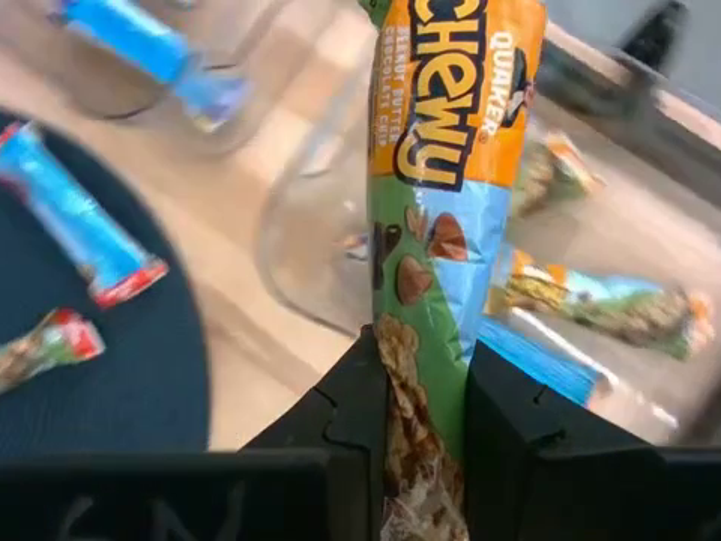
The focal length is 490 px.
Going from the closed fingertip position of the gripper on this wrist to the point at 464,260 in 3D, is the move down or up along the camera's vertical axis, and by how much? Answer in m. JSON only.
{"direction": "up", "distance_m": 0.019}

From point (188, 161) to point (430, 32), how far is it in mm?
265

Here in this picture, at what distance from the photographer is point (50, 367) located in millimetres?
312

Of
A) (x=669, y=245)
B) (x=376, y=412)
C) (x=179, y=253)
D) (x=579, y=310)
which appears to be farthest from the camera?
(x=179, y=253)

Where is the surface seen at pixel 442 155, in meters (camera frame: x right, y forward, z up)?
(0.013, 0.078, 0.018)

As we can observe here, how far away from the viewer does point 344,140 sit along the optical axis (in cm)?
30.3

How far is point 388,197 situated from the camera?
8.2 cm

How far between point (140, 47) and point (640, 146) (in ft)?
0.982

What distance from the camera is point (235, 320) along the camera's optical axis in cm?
30.4

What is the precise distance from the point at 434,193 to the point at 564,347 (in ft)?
0.764

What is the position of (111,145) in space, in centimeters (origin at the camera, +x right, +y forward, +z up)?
(-16.0, 31.9, 8.1)

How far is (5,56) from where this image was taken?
33.1 cm

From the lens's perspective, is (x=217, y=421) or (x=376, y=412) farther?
(x=217, y=421)

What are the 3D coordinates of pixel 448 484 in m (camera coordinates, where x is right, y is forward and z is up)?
(0.015, 0.082, -0.036)

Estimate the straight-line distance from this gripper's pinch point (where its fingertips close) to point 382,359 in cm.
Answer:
2.6

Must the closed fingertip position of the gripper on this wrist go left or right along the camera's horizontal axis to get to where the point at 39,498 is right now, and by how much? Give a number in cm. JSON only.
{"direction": "left", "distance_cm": 3.6}

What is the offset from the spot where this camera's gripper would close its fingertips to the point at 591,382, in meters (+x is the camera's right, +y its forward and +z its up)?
(0.114, 0.159, -0.045)

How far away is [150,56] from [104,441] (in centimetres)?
23.5

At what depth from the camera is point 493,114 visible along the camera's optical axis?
77mm

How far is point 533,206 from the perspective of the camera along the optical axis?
0.283m

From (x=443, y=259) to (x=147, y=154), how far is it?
0.950ft

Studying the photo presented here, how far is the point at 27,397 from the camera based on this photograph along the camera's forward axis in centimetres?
31.4

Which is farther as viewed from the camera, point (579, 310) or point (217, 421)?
point (217, 421)

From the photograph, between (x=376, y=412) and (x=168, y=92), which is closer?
(x=376, y=412)

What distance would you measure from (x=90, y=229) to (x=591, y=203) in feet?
0.971

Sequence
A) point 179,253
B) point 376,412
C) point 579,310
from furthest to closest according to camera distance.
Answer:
point 179,253, point 579,310, point 376,412

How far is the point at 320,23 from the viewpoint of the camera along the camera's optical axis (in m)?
0.308
